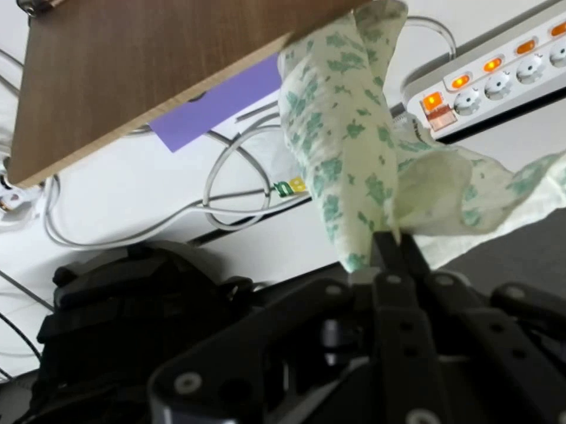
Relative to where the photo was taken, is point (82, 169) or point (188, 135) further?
point (82, 169)

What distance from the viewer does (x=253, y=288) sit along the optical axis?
0.887 m

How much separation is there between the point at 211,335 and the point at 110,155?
13.63 inches

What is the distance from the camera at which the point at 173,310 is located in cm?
75.8

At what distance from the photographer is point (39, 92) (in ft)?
1.459

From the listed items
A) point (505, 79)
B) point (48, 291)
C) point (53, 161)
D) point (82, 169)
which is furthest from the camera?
point (48, 291)

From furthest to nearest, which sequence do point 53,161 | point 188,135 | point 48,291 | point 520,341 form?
point 48,291 → point 188,135 → point 53,161 → point 520,341

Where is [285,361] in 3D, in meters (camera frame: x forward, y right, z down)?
(0.102, 0.001, 0.035)

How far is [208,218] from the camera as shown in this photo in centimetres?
75.8

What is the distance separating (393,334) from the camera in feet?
0.304

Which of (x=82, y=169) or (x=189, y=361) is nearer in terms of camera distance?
(x=189, y=361)

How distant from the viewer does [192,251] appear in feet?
2.663

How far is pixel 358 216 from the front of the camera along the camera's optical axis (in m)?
0.174

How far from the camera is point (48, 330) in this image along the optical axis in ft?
2.534

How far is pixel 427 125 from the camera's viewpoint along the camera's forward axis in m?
0.578

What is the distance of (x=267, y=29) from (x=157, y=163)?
41.5cm

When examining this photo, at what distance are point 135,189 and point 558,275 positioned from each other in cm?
67.5

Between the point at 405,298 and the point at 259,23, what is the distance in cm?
27.0

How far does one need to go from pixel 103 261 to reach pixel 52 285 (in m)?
0.129

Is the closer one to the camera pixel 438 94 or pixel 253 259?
pixel 438 94

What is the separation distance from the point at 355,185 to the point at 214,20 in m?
0.239

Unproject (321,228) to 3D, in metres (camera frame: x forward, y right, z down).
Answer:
(0.778, 0.069, 0.029)

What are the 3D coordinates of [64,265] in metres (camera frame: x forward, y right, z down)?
(0.833, -0.401, 0.100)
